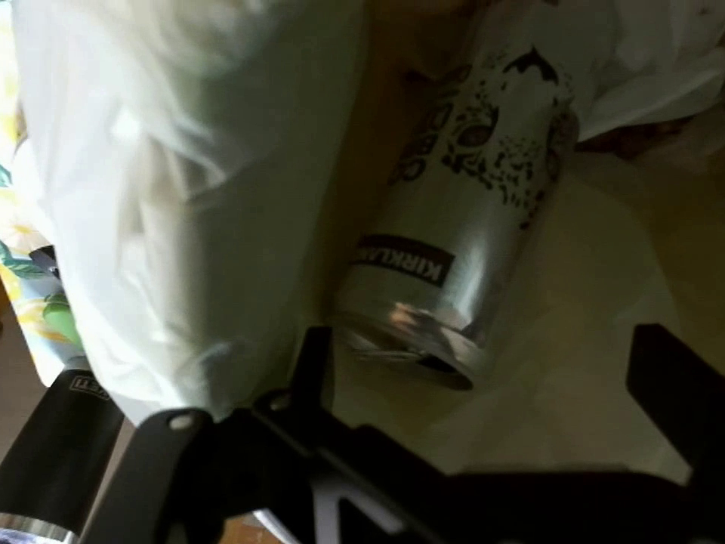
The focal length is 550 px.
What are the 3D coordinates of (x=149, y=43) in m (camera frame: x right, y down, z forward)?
(-0.028, -0.030, 0.074)

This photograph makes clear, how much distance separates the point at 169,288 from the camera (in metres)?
0.102

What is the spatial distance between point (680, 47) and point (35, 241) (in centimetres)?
45.0

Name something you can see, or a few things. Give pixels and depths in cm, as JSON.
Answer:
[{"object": "silver can", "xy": [454, 211], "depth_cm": 16.7}]

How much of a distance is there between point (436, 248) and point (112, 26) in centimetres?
10.7

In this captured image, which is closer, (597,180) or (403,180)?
(403,180)

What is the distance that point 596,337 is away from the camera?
7.51 inches

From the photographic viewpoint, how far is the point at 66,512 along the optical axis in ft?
1.616

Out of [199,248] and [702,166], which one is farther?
[702,166]

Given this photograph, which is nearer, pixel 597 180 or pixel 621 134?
pixel 597 180

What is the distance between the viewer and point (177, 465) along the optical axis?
9.6cm

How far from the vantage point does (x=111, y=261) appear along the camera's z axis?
0.106 m

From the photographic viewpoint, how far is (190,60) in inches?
2.95

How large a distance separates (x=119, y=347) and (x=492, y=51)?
15.0 cm

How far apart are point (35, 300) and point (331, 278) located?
436mm

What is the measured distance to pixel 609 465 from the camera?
0.168 metres

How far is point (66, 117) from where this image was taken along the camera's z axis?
0.095 meters

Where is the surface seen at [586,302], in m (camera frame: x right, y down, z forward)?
(0.081, 0.011, 0.197)
